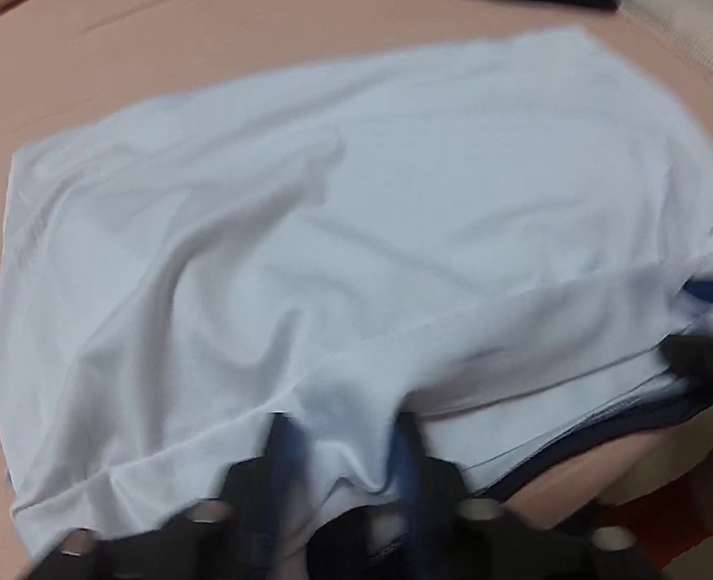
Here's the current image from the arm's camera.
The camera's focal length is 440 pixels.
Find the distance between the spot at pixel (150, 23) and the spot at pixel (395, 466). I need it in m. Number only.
0.400
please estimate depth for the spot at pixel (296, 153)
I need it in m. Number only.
0.177
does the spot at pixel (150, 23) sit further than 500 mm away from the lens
No.
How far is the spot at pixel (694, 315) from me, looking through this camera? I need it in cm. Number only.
14.2
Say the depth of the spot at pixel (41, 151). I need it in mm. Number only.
173
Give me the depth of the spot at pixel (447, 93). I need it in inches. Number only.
8.1
